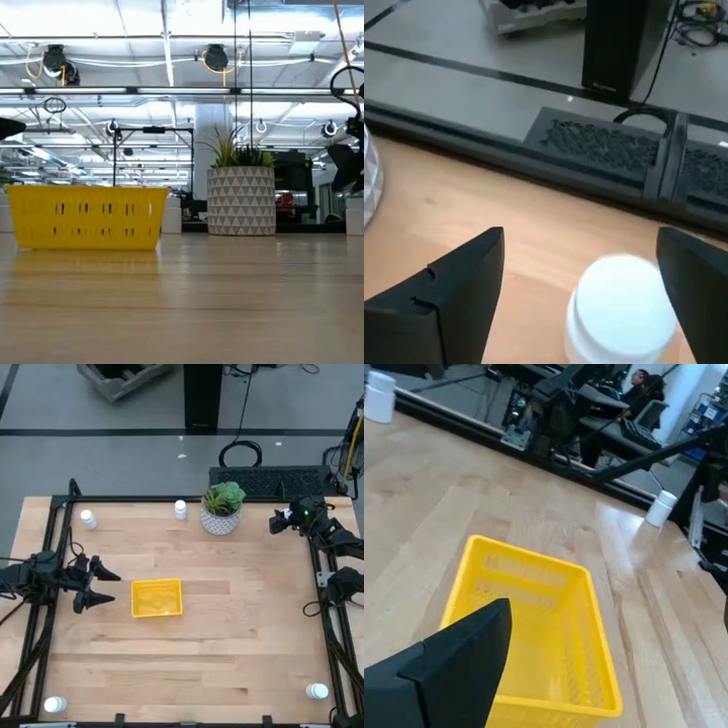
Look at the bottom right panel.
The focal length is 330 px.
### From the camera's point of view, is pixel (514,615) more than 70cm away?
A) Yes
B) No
B

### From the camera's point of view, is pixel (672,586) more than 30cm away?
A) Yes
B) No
A

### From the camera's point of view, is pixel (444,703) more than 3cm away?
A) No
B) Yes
B

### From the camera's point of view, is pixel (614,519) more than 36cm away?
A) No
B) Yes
B

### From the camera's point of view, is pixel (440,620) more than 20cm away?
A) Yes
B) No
A

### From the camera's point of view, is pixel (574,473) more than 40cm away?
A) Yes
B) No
A

